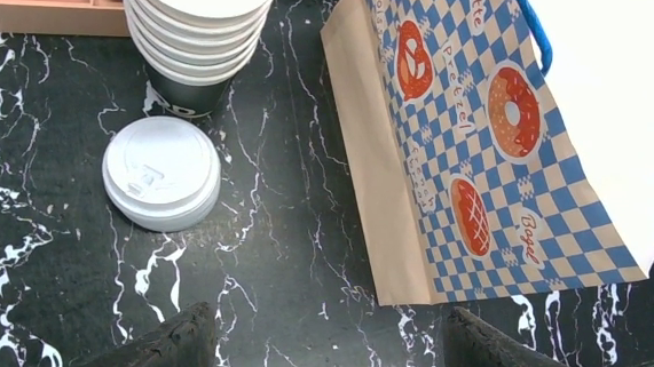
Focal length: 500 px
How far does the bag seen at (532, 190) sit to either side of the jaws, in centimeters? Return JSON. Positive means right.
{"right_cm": 10.2}

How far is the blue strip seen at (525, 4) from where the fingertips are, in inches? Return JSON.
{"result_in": 6.4}

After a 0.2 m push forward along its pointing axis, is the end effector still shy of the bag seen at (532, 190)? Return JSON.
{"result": false}

